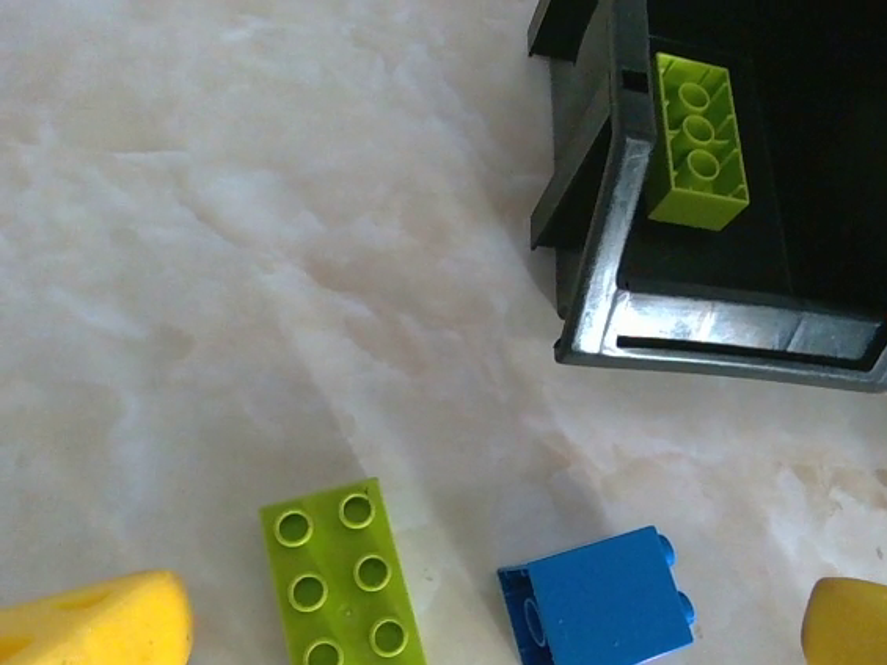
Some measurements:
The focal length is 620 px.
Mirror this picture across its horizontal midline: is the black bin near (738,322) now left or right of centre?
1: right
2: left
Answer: 1
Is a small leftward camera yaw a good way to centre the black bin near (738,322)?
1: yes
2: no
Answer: 2
